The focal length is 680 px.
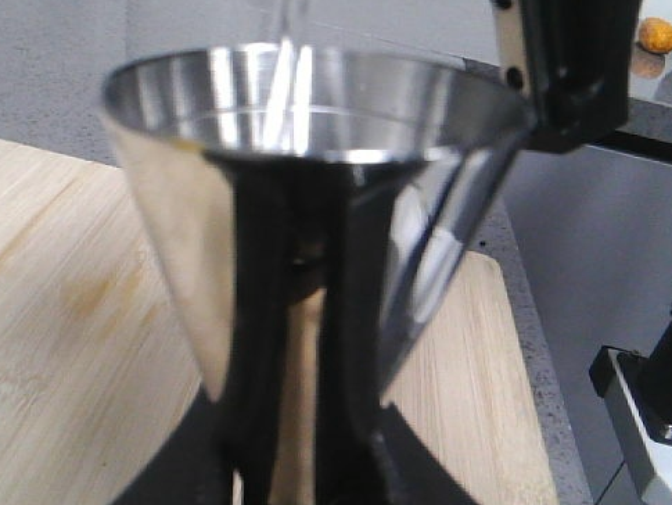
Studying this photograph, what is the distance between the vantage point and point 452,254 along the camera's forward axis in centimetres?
8.8

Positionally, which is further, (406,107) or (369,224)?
(406,107)

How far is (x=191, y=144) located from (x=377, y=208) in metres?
0.019

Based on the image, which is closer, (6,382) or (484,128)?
(484,128)

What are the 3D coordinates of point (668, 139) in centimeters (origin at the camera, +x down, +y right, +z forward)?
(-12.4, 36.1, 77.1)

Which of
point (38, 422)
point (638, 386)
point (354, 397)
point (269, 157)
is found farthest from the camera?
point (638, 386)

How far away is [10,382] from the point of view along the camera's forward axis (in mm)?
206

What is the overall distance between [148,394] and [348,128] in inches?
4.84

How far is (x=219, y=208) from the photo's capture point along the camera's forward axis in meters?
0.068

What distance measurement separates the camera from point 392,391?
24.1 cm

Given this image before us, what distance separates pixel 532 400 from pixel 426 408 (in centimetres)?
4.3

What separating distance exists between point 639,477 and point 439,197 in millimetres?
399

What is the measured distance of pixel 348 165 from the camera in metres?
0.063

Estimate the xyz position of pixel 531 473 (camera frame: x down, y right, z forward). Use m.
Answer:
(0.070, 0.062, 0.225)

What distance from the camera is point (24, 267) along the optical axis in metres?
0.253

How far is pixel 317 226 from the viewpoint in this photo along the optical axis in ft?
0.219

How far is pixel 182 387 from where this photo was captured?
22.0cm

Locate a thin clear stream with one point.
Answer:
(297, 11)
